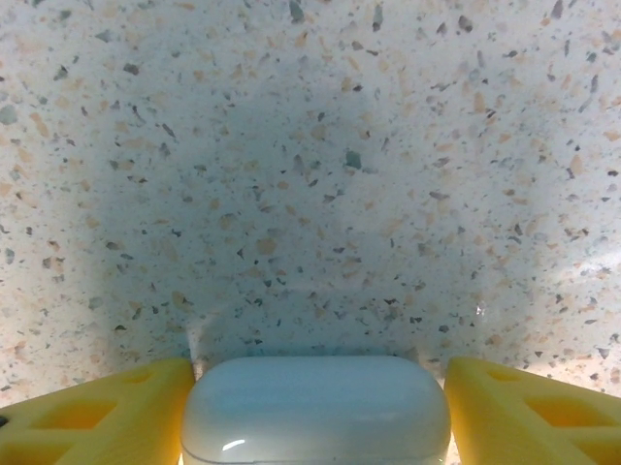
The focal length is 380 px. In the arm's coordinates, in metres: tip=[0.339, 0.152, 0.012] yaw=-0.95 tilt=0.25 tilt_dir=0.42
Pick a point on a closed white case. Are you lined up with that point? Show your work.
Closed white case: pixel (315, 412)
Going straight down, the gripper lands at: (317, 377)
Gap right in the picture ≈ -0.002 m
Gap up in the picture ≈ 0.006 m, after correcting for the viewing angle (in raw pixels, the point is below the landing spot)
Picture right, in the arm's axes = (cos(yaw), sin(yaw)) = (cos(-0.95), sin(-0.95)) = (0.582, -0.813)
Picture up, in the arm's axes = (-sin(yaw), cos(yaw)) = (0.813, 0.582)
Move = gap right · picture right + gap up · picture up = -0.002 · (0.582, -0.813) + 0.006 · (0.813, 0.582) = (0.004, 0.005) m
Target = tip + move = (0.339, 0.152) + (0.004, 0.005) = (0.343, 0.157) m
Distance to move = √(0.004² + 0.005²) = 0.006 m
Lined up (within 0.02 m)? 0.006 < 0.02, so yes
